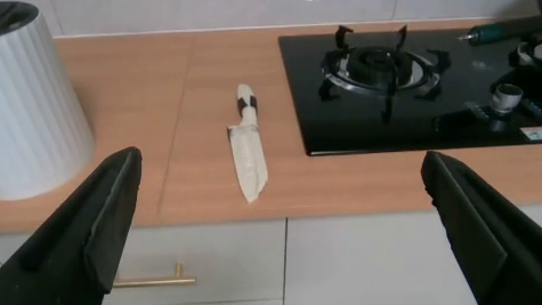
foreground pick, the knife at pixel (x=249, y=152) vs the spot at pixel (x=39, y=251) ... spot at pixel (x=39, y=251)
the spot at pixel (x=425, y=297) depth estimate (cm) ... 67.1
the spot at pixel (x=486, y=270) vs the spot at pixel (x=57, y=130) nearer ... spot at pixel (x=486, y=270)
